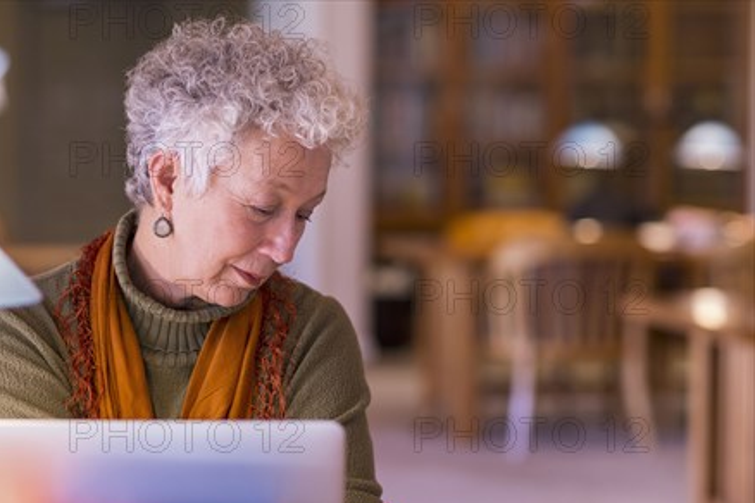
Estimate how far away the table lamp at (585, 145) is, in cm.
1228.8
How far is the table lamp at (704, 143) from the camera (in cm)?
1241.7
